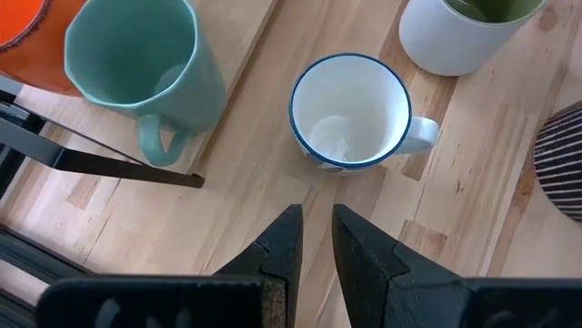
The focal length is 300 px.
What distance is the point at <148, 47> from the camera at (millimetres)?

around 237 mm

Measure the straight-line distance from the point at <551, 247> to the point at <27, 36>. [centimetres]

around 45.5 cm

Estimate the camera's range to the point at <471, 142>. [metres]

around 0.301 m

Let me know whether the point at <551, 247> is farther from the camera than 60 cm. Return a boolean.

false

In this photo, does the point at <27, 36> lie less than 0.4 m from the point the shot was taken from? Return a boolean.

true

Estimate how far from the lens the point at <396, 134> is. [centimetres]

around 20.9 cm

